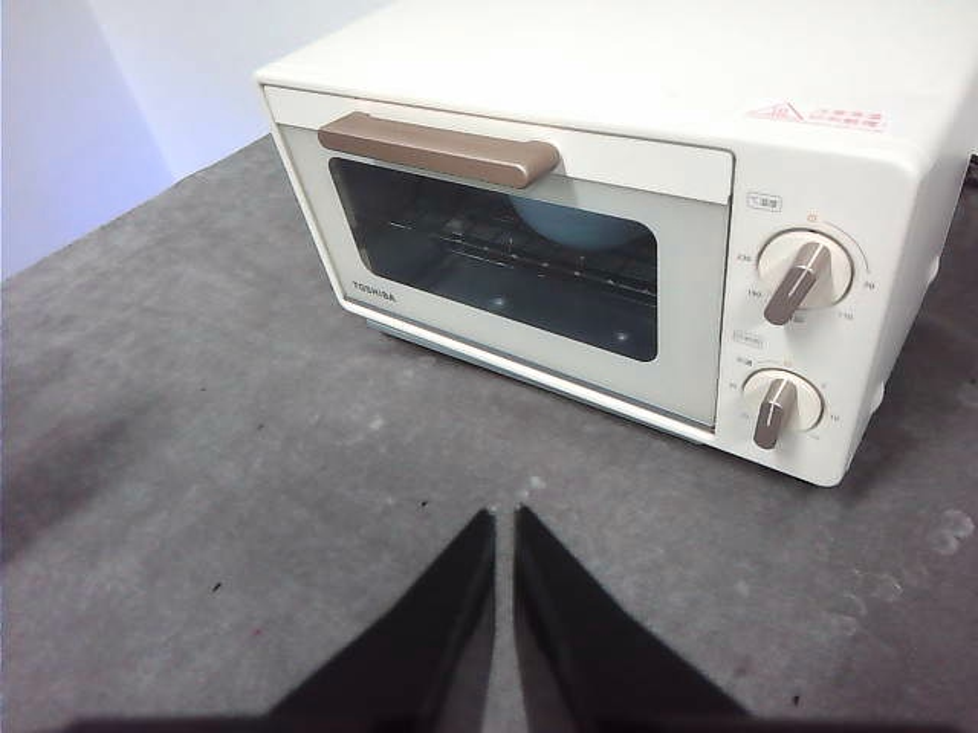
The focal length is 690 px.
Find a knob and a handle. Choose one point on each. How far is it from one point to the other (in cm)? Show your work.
Knob: pixel (786, 400), depth ≈ 31.1 cm
Handle: pixel (514, 164), depth ≈ 30.1 cm
Offset in the image plane ≈ 16.1 cm
Depth offset = 31.1 − 30.1 = 1.0 cm
Distance = √(offset in the image plane² + depth offset²) = √(16.1² + 1.0²) = 16.1 cm
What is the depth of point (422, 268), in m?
0.445
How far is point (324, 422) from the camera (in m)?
0.472
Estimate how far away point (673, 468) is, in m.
0.402
